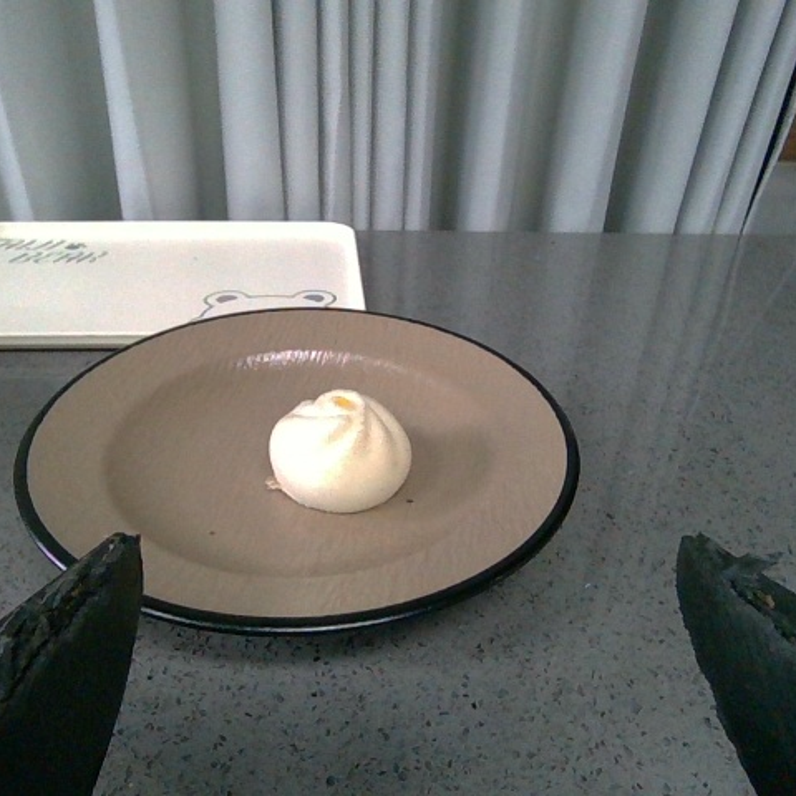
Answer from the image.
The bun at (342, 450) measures 5.8 cm across.
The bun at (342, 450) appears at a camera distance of 25.1 cm.
